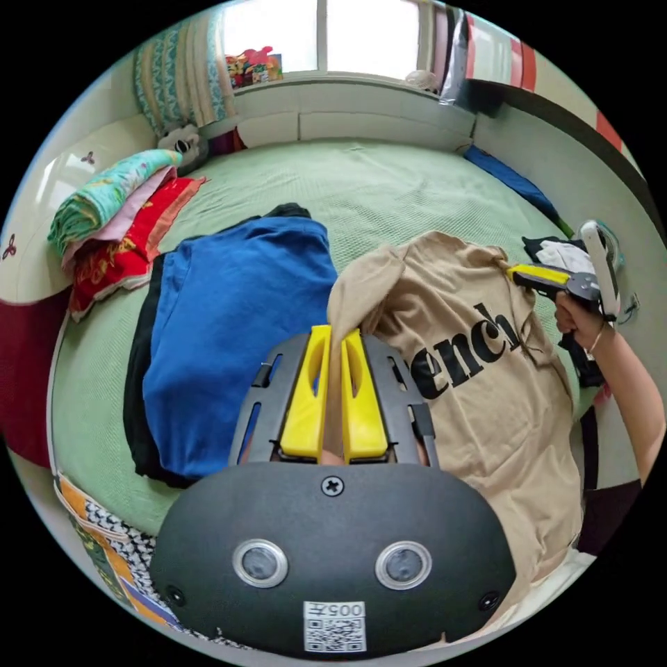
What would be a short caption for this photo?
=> Sorting clothes on a bed with grippers
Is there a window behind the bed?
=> Yes, there is a bright window behind the bed.
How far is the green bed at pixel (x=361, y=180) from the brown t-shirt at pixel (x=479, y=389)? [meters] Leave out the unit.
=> 0.585
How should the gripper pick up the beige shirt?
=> Pinch a fold of fabric gently and lift slowly
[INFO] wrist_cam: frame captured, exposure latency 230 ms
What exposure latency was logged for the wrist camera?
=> 230 ms
